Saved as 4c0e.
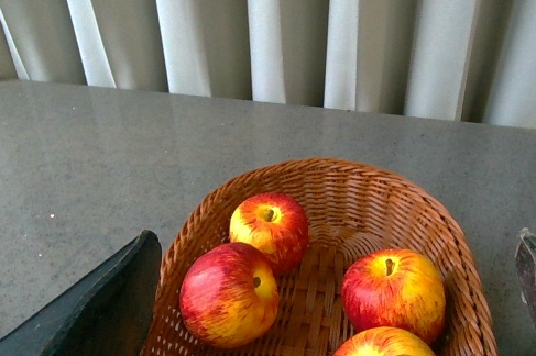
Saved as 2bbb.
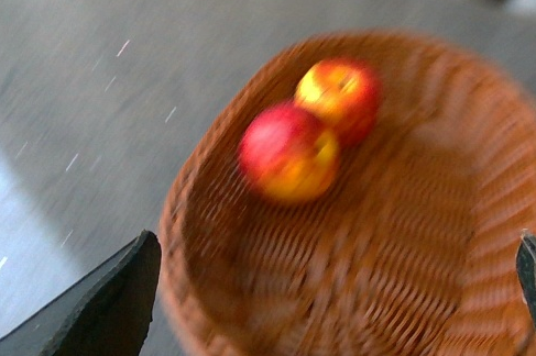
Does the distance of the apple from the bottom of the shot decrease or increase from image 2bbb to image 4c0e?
decrease
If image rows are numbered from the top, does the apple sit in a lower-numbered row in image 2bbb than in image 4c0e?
yes
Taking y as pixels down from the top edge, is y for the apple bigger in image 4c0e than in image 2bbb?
yes
